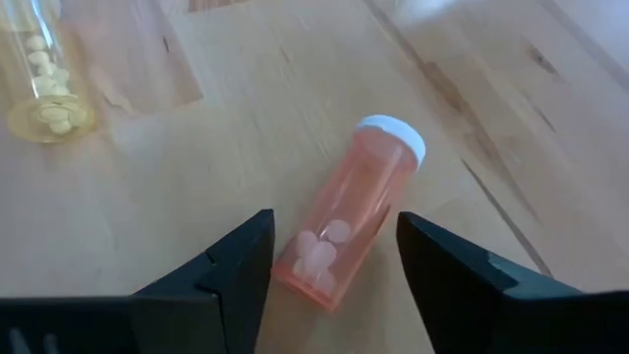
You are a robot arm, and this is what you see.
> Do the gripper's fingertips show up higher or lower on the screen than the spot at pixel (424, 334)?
higher
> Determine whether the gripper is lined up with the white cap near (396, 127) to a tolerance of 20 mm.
no
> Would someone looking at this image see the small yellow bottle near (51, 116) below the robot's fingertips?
no
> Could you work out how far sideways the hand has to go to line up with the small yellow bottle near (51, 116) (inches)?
3.8 in left
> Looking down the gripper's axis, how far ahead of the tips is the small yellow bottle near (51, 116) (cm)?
about 0.9 cm
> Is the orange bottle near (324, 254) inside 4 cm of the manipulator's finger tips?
yes
